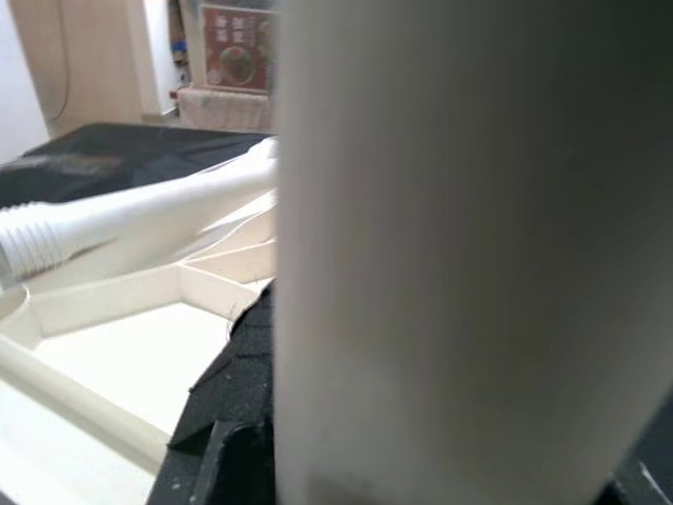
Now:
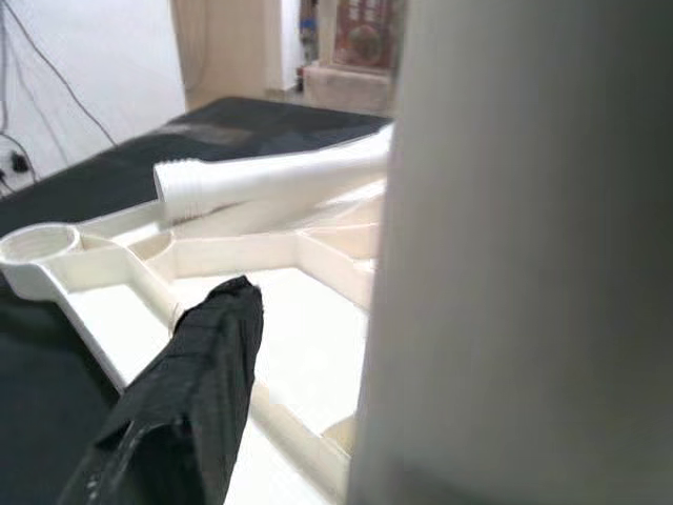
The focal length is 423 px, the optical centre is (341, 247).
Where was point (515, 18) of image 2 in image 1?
out of view
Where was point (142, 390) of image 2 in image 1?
on the gripper
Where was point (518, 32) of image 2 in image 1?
out of view
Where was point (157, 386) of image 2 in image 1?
on the gripper
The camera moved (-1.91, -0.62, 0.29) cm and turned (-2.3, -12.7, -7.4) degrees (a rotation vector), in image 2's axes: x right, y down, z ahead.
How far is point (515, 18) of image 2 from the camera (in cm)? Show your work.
Match in image 1: out of view, so can't triangulate
Depth by eye: about 5.8 cm
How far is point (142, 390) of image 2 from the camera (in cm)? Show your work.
Match in image 1: it moves with the camera, so can't triangulate
Depth by eye: about 6.4 cm
